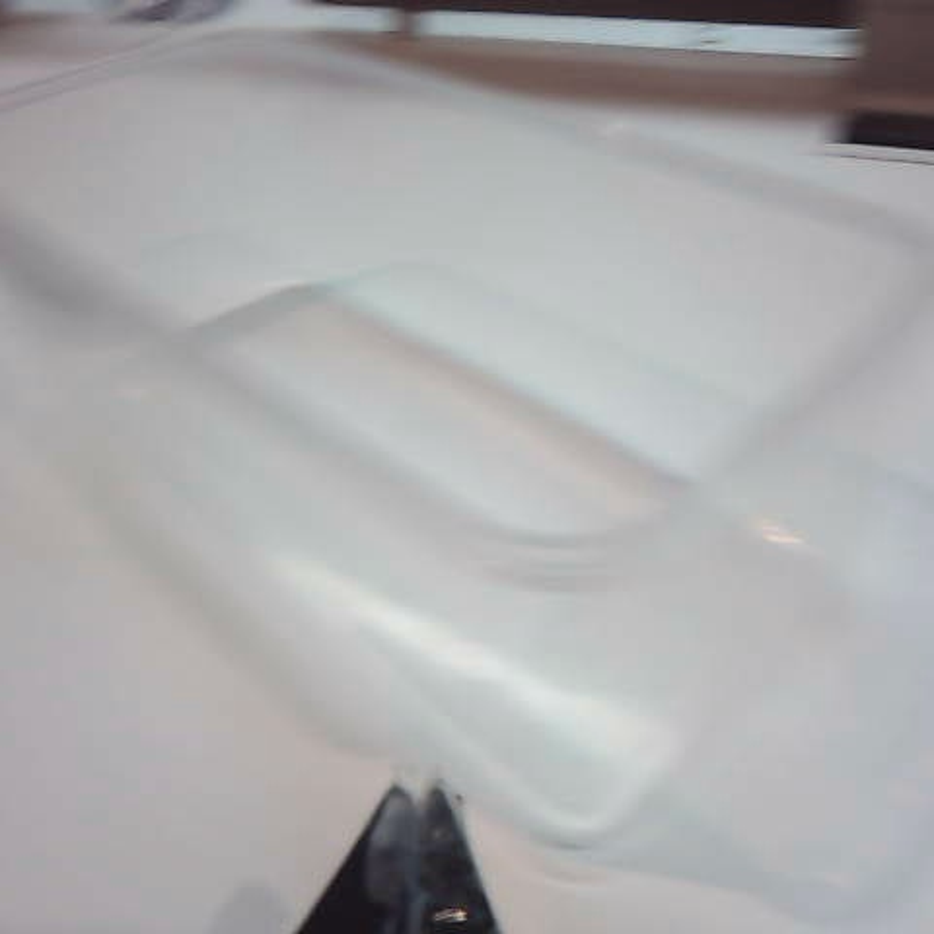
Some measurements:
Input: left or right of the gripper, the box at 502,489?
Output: right
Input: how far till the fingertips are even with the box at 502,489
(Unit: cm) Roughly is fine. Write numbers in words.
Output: eighteen centimetres
